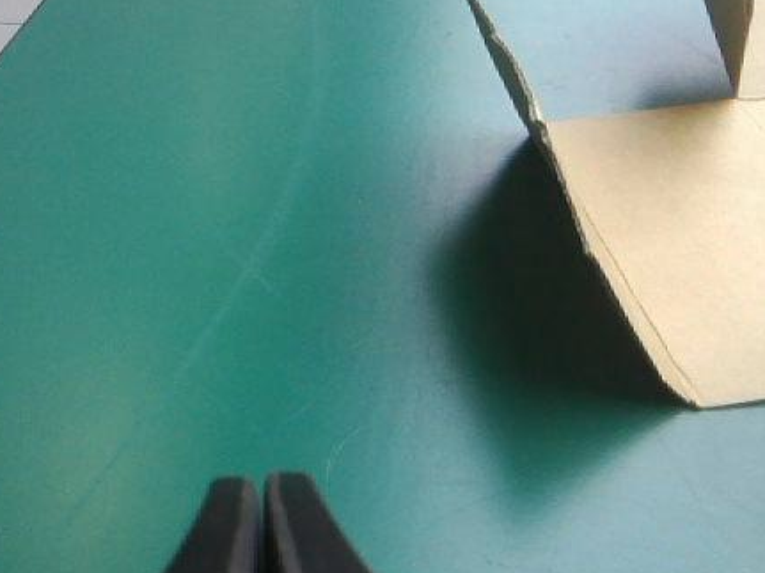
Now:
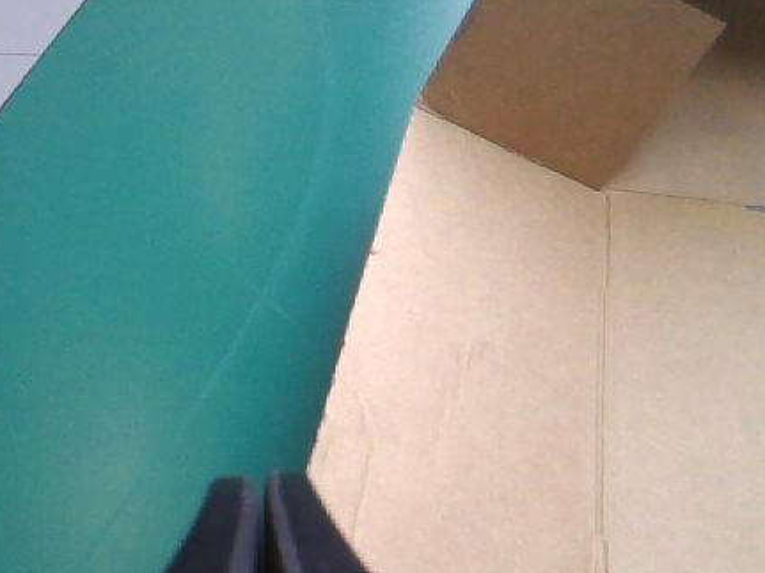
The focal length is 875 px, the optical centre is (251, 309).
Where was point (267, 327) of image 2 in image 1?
[249, 300]
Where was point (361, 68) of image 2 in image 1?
[348, 44]
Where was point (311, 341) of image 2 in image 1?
[293, 315]
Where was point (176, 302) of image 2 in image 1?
[160, 274]
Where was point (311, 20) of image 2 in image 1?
out of view
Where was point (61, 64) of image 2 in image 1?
[46, 34]
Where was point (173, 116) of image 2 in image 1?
[158, 88]
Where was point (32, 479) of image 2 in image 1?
[15, 447]
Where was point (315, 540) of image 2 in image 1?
on the gripper
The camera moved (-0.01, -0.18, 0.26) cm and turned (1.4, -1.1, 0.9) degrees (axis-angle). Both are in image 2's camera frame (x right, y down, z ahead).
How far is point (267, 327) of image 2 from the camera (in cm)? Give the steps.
Match in image 1: (249, 300)
Lens distortion: small
With the camera's turn undone = (249, 300) rotated by (-1.4, 1.1, -0.9) degrees = (266, 321)
Disparity in y = 321 - 327 = -6 px, too small to triangulate
Depth by eye: about 35.2 cm
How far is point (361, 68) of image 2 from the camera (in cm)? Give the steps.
Match in image 1: (348, 44)
Lens distortion: small
With the camera's turn undone = (348, 44) rotated by (-1.4, 1.1, -0.9) degrees = (360, 65)
Disparity in y = 65 - 68 = -3 px, too small to triangulate
Depth by eye: about 48.2 cm
